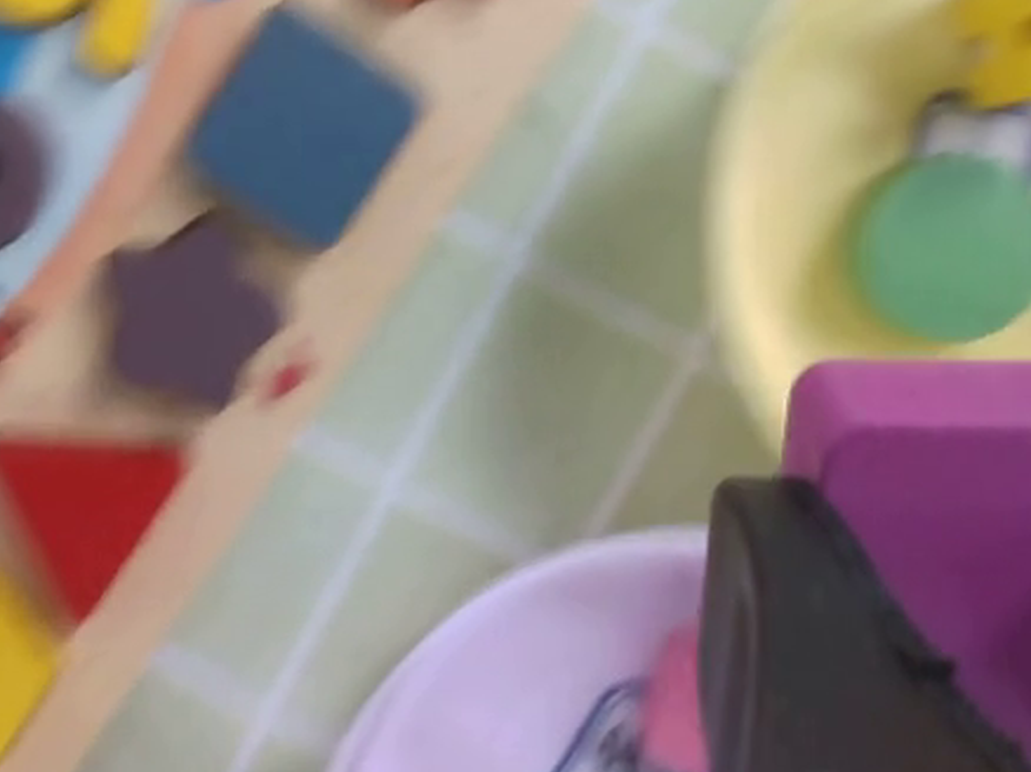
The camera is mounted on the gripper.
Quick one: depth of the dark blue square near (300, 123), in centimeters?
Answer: Depth: 25 cm.
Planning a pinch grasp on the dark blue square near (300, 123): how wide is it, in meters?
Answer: It's about 0.03 m across.
